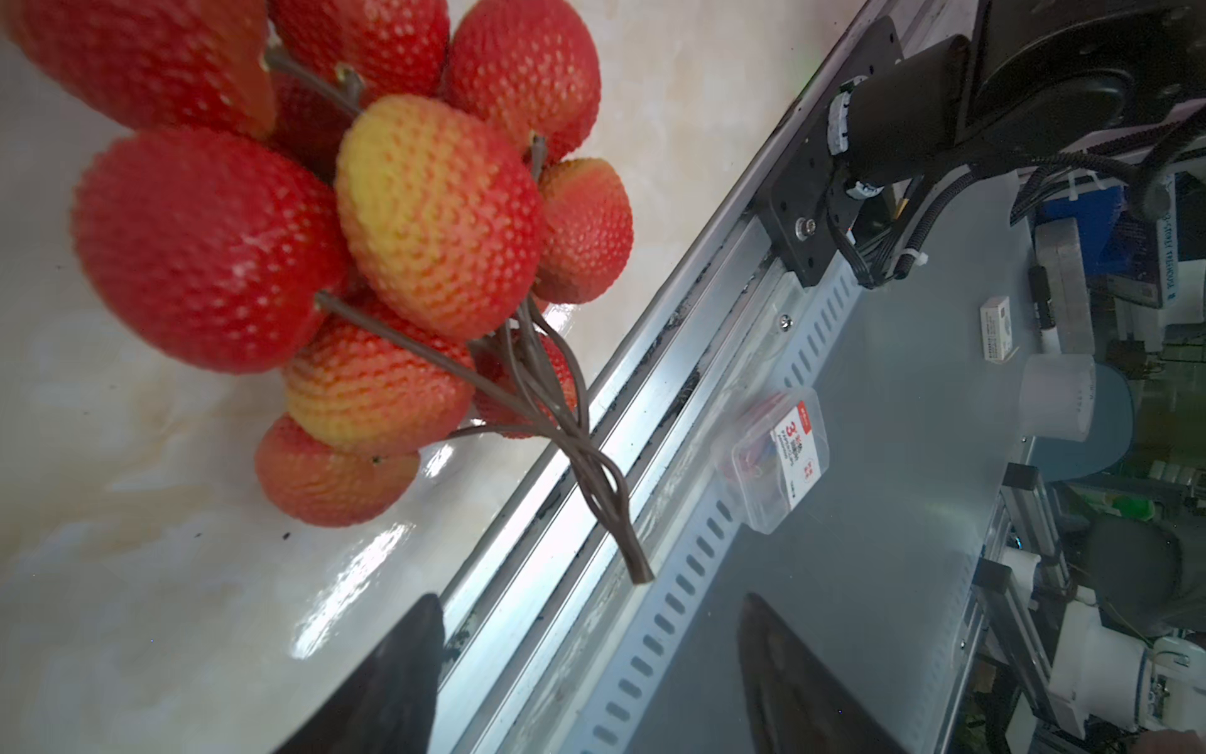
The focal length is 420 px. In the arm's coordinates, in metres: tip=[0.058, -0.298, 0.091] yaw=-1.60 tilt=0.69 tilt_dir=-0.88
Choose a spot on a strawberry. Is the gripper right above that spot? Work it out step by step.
Strawberry: pixel (211, 247)
Going straight down, the gripper lands at: (468, 507)
Gap right in the picture ≈ -0.062 m
Gap up in the picture ≈ 0.070 m
Picture right, in the arm's axes = (cos(yaw), sin(yaw)) = (cos(-1.60), sin(-1.60)) = (-0.029, -1.000)
Picture up, in the arm's axes = (-sin(yaw), cos(yaw)) = (1.000, -0.029)
Move = gap right × picture right + gap up × picture up = -0.062 × (-0.029, -1.000) + 0.070 × (1.000, -0.029) = (0.072, 0.060) m
Goal = tip + move = (0.058, -0.298) + (0.072, 0.060) = (0.130, -0.238) m
Length of the move = √(0.072² + 0.060²) = 0.094 m
Lined up (within 0.02 m)? 0.094 ≥ 0.02, so no
